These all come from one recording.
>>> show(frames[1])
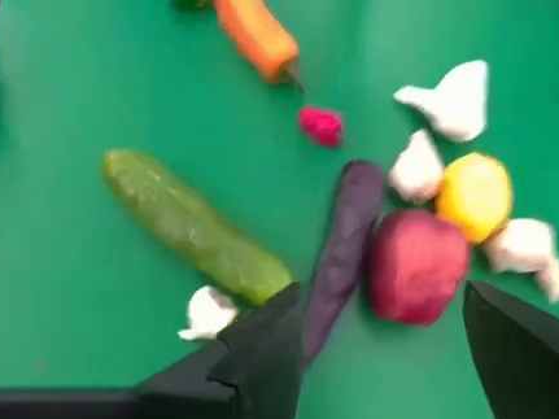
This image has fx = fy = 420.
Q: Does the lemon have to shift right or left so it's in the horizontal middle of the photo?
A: Left.
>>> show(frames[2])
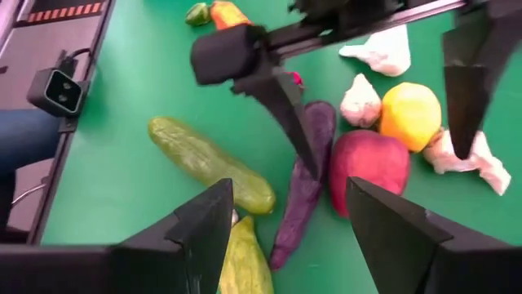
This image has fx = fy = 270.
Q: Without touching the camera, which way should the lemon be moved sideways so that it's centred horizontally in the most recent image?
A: Left.
